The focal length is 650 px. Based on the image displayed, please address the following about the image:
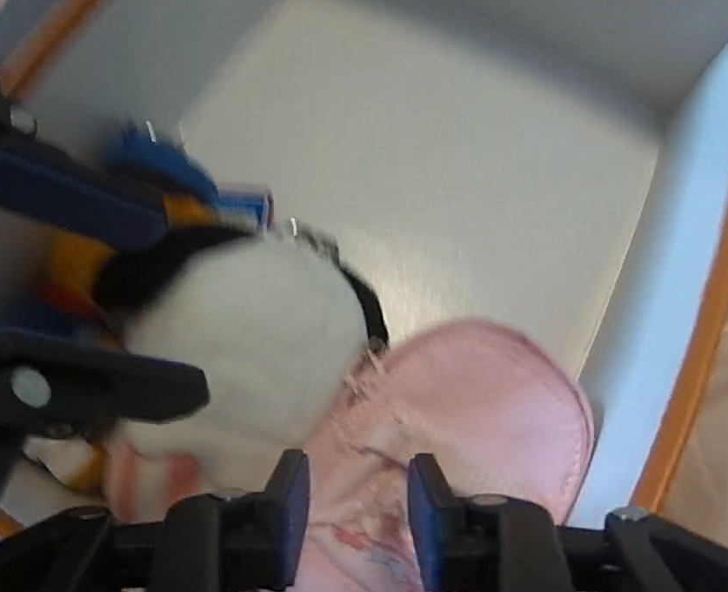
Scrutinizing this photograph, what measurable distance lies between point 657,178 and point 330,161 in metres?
0.155

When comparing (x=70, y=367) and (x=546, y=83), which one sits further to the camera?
(x=546, y=83)

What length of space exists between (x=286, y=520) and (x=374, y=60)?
0.259 meters

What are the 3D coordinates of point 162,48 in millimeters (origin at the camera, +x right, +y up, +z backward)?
(-80, 98, -237)

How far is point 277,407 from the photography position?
189mm

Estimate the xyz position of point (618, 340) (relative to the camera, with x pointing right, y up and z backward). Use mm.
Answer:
(100, -17, -241)

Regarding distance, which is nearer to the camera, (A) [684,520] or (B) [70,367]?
(B) [70,367]

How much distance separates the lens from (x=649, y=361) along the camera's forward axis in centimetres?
19.6

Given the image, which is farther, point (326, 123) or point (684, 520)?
point (326, 123)

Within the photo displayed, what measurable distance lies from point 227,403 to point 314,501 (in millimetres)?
39

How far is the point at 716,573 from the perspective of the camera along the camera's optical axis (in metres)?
0.068

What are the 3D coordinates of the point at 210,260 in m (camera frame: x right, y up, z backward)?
(-0.045, 0.010, -0.188)

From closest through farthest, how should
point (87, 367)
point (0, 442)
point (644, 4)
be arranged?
point (0, 442)
point (87, 367)
point (644, 4)

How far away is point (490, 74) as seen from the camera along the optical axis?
1.012 feet

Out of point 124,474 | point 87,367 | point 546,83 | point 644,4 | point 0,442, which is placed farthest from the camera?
point 546,83

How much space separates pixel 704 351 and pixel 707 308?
1.7 centimetres

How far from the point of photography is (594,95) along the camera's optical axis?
309 millimetres

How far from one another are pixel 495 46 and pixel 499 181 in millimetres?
79

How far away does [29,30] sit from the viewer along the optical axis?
0.247m

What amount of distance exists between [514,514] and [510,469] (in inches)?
4.30

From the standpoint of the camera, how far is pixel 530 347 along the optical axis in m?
0.214

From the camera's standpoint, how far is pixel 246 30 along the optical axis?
30.0 cm

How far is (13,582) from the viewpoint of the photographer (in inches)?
2.86
